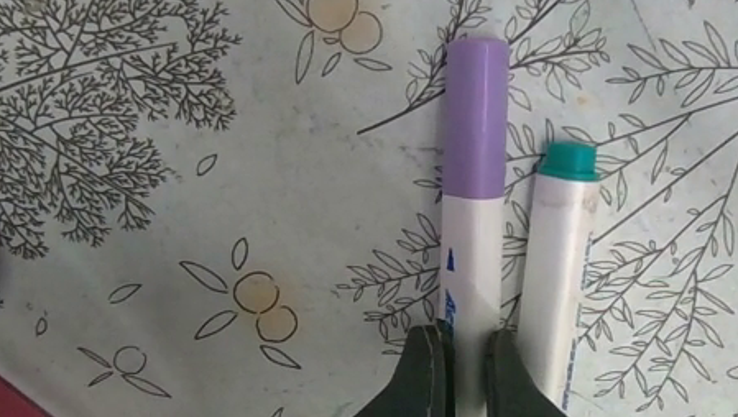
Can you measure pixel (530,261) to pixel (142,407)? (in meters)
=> 0.090 meters.
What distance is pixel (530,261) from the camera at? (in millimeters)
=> 144 millimeters.
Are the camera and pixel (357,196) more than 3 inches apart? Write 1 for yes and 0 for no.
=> 1
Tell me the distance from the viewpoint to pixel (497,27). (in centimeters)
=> 14.2 centimeters.
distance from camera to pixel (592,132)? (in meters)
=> 0.143 meters.
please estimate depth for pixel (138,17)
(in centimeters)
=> 15.0 centimeters.
